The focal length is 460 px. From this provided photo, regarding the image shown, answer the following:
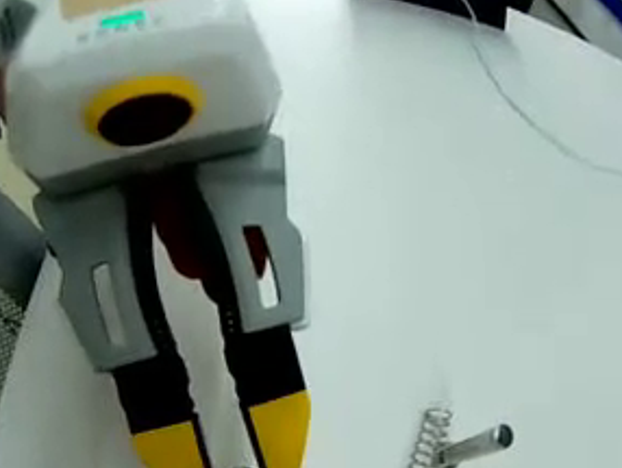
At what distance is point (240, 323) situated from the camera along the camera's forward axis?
0.141 metres

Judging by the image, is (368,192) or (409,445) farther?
(368,192)

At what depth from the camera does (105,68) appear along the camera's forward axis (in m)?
0.083

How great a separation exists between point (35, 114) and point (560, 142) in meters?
0.486

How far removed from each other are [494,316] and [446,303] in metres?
0.037

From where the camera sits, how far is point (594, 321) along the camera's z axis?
0.306m

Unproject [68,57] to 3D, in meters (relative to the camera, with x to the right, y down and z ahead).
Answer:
(-0.048, -0.037, 0.079)

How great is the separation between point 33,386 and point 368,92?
0.353m

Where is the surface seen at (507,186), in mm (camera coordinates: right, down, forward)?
(169, -43, 368)

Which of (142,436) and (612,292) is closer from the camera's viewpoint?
(142,436)

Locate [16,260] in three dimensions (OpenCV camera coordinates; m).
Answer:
(-0.175, 0.012, 0.234)

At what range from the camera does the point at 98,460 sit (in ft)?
0.619

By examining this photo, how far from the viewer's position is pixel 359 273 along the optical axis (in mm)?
285

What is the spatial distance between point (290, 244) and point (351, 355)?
12.5 cm

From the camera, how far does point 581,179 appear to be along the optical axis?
407 mm

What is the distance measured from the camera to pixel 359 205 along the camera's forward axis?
31.8 centimetres

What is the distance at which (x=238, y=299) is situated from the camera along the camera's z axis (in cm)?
14.1

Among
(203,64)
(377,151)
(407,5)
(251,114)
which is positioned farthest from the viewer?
(407,5)

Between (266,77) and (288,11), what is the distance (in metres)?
0.423

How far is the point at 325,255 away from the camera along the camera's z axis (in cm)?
28.7

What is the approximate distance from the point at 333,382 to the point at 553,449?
15.5 centimetres

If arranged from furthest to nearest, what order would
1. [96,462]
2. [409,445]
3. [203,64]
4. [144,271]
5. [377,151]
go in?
1. [377,151]
2. [409,445]
3. [96,462]
4. [144,271]
5. [203,64]

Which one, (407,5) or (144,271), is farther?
(407,5)
